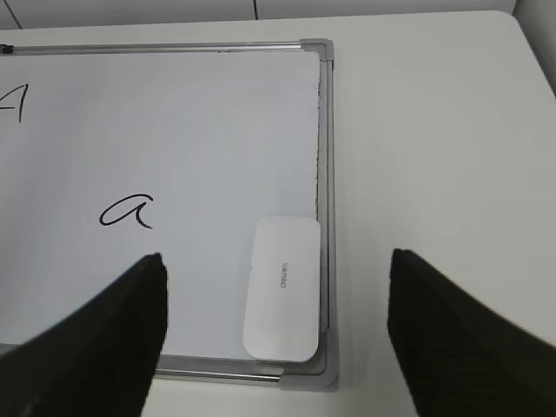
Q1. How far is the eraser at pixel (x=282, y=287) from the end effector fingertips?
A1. The eraser at pixel (x=282, y=287) is located 23.5 cm from the end effector's fingertips.

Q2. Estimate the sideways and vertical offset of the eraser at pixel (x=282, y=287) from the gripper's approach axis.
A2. The alignment correction needed for the eraser at pixel (x=282, y=287) in the tool frame is 0.9 cm right and 14.3 cm down.

